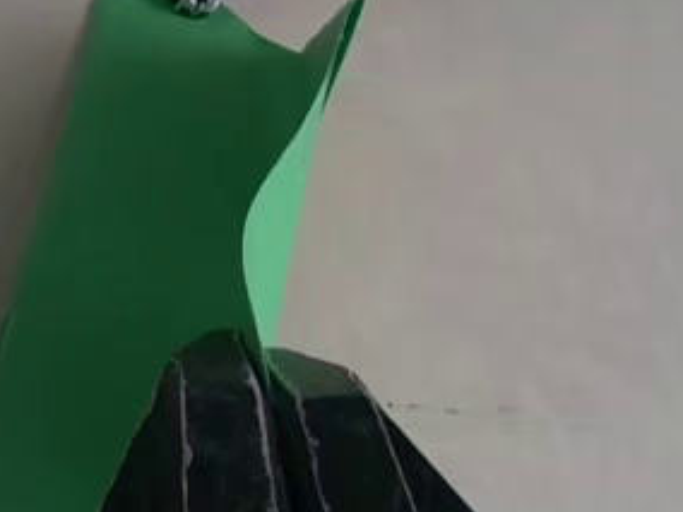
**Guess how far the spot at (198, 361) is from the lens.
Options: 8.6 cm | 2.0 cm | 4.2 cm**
8.6 cm

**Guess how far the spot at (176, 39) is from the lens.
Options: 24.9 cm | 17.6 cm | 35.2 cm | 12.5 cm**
17.6 cm

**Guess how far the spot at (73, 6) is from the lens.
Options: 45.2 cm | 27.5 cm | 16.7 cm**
16.7 cm

